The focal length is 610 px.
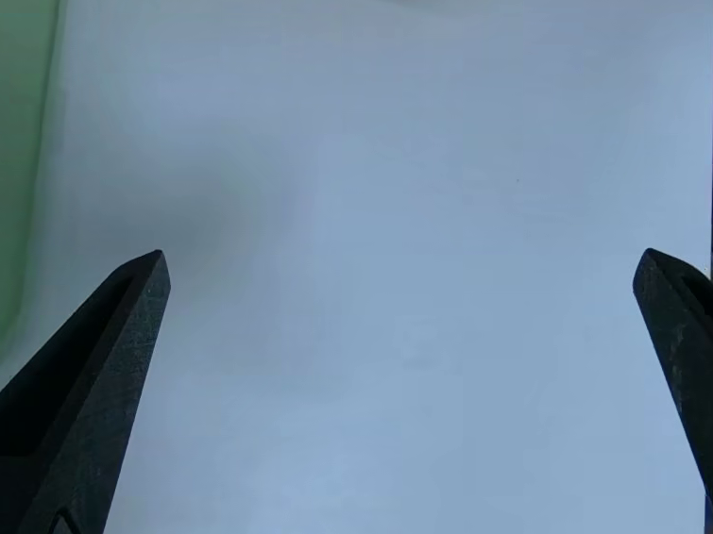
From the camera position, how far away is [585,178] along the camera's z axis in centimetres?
38.9

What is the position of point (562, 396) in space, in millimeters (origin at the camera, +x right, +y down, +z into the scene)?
(123, 78, 364)

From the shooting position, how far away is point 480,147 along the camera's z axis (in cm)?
37.0

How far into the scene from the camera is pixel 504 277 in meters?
0.363

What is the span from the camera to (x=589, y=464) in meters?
0.363

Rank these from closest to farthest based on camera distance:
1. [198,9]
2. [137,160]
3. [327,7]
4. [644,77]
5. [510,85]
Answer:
[137,160] < [198,9] < [327,7] < [510,85] < [644,77]

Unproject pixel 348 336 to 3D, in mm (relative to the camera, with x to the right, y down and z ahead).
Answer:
(-4, 38, 331)

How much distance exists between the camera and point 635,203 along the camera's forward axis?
1.305ft

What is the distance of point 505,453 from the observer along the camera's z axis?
348 millimetres

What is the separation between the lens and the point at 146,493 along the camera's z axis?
291 mm

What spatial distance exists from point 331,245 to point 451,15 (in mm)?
163

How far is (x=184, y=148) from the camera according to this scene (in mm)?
319

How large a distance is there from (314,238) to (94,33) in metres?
0.152

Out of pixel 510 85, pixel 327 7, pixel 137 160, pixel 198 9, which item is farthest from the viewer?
pixel 510 85

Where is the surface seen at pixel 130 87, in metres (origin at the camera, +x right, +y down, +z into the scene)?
(-0.116, -0.092, 0.316)

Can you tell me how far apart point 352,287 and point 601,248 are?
165 millimetres

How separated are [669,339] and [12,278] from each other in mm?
281

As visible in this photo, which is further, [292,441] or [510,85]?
[510,85]

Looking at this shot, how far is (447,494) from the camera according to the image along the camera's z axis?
0.335 metres

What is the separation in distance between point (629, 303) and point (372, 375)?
0.176 meters

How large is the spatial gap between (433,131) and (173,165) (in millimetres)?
149

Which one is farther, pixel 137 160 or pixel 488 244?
pixel 488 244

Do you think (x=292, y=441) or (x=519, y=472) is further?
(x=519, y=472)
